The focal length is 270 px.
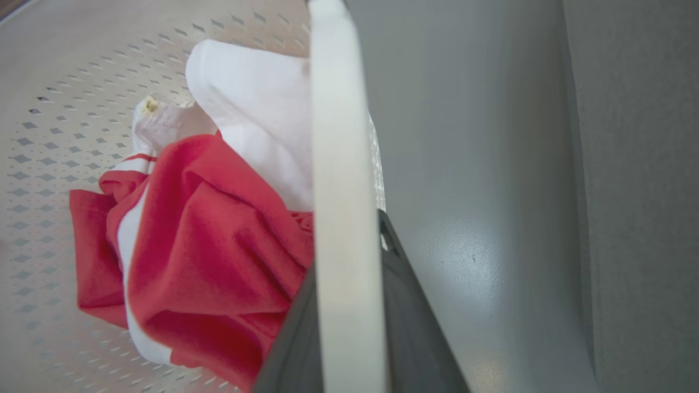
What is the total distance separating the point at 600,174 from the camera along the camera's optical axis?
0.620 feet

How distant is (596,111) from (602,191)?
6.2 cm

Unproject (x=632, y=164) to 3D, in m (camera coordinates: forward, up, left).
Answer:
(0.159, 0.019, -0.175)

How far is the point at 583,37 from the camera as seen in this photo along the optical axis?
210mm

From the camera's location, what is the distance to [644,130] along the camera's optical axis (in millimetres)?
149

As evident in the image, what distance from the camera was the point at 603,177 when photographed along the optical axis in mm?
186

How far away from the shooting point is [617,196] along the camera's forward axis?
0.560 feet

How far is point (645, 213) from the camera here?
14.6cm

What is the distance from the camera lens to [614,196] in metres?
0.17

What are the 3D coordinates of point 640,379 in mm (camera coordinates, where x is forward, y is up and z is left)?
(141, -107, -168)

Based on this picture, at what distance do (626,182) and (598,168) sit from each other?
33 millimetres

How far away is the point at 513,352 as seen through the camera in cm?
26.5

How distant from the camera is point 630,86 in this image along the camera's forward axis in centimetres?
16.0

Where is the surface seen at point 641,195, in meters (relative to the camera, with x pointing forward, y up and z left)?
(0.150, -0.001, -0.172)

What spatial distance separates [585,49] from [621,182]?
0.12 meters
